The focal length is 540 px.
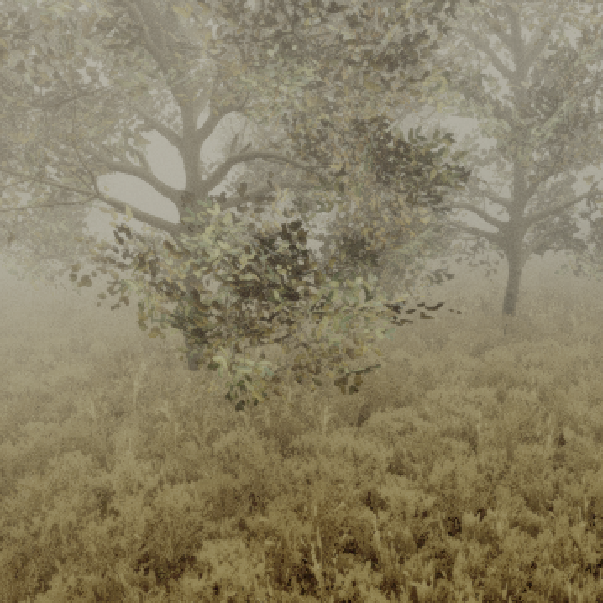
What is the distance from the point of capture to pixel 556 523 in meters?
4.65

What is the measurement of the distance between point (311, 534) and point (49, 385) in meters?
6.97

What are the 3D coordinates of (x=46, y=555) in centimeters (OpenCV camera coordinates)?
(-206, 212, 479)

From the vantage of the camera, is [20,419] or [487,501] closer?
[487,501]

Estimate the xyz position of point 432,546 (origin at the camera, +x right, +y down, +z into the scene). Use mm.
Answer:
(1282, 2385, 4972)

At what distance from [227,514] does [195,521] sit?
1.91 ft

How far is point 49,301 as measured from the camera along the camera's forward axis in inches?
664

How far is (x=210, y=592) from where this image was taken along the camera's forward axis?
4125mm

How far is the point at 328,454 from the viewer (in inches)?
255

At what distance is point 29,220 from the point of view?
9.32 meters

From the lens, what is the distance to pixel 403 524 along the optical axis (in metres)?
4.95

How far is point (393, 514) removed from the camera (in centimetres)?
529

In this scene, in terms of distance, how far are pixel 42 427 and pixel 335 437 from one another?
400cm

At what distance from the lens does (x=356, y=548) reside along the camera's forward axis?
4.92 metres

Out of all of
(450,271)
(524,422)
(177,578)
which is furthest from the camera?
(450,271)

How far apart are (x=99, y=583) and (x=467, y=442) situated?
4.52 meters

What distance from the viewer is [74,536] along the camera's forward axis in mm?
5512

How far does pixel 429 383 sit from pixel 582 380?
2565 mm

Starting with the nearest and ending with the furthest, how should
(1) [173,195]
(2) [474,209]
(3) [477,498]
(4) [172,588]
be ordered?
(4) [172,588]
(3) [477,498]
(1) [173,195]
(2) [474,209]

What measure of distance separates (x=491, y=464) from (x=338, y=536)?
2.15 m

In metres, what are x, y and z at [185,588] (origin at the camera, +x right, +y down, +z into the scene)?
(-0.87, 2.25, 4.31)

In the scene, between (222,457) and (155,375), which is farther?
(155,375)

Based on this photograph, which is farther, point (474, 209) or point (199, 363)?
point (474, 209)
